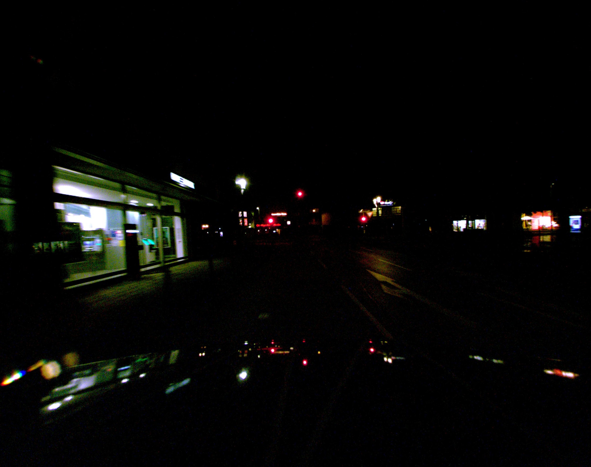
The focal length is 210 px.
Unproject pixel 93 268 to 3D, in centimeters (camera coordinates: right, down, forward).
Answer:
(-929, 150, 947)

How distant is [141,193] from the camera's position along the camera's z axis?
8372mm

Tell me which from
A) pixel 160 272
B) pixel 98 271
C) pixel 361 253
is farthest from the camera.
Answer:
pixel 361 253

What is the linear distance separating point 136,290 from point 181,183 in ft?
14.3

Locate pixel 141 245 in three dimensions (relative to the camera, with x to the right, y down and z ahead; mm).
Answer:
(-6353, 406, 8481)

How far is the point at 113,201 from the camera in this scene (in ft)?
31.2

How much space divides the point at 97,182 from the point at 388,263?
37.7 feet

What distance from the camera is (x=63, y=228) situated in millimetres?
5906

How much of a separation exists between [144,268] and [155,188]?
348cm

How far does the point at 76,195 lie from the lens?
7.74 metres

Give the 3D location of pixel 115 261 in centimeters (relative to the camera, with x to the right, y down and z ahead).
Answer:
(-890, 126, 1017)

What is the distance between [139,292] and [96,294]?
124cm

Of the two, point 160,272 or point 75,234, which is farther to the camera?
point 160,272

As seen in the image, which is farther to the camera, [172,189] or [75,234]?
[172,189]

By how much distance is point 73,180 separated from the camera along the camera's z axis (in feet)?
20.4

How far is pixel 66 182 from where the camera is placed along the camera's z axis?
6290 mm

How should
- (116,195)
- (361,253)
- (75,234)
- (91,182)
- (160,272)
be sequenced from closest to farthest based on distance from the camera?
1. (75,234)
2. (91,182)
3. (116,195)
4. (160,272)
5. (361,253)

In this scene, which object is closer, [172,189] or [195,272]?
[172,189]

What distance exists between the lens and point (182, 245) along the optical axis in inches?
457

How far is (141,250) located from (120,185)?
105 inches

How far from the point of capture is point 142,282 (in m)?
7.40

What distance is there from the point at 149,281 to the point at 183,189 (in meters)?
3.78

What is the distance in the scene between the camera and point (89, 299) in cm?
560
